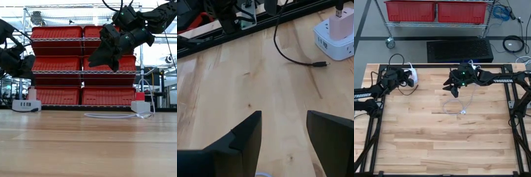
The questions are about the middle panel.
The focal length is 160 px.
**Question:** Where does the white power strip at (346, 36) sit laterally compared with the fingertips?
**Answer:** 6 inches to the right, more or less.

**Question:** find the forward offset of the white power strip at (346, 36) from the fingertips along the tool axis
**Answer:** Something like 9 inches.

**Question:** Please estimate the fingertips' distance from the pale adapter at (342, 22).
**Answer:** 10 inches away.

